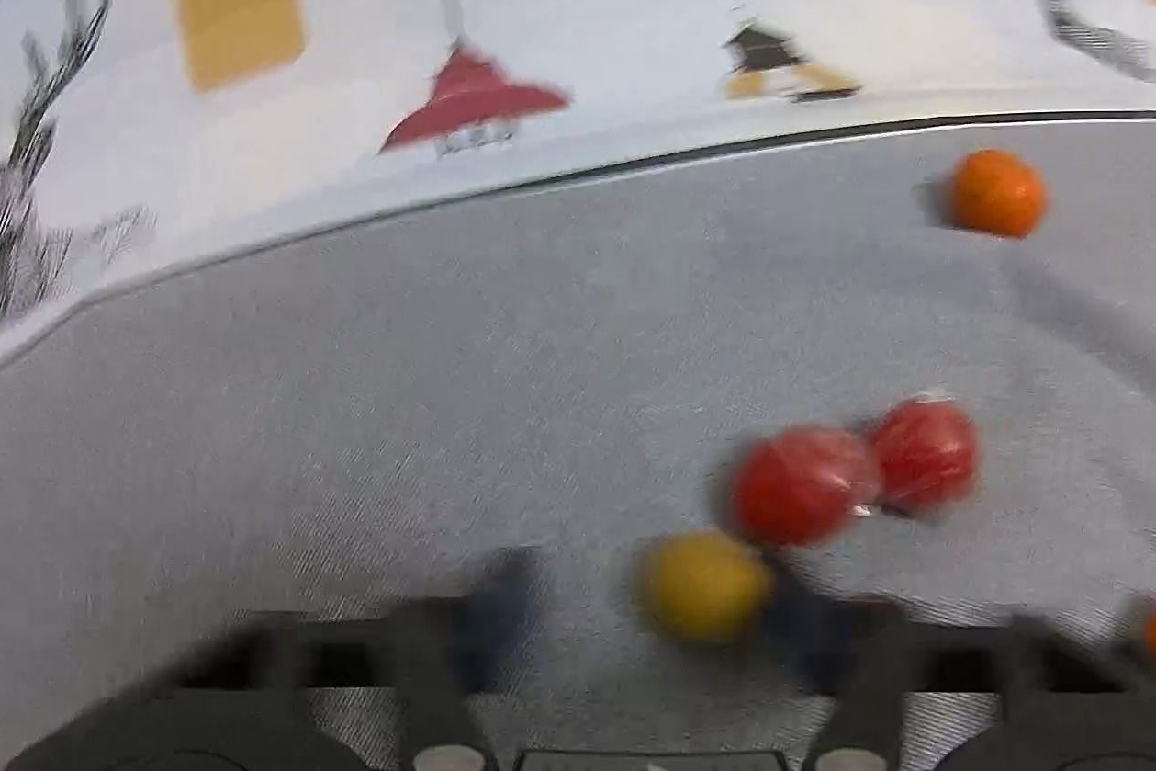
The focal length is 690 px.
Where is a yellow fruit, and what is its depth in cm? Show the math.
Pixel: (707, 583)
Edge pixels: (708, 531), (708, 640)
Span in pixels = 640 - 531 = 109 px
Physical span ≈ 2.5 cm
Distance from the camera = focal length * physical span / span in pixels = 690 * 2.5 / 109 = 15.8 cm
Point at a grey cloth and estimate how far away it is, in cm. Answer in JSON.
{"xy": [324, 422], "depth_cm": 18.3}
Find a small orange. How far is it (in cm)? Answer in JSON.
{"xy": [997, 190], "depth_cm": 21.4}
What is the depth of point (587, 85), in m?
0.272
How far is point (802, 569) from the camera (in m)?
0.160
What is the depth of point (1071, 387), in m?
0.189
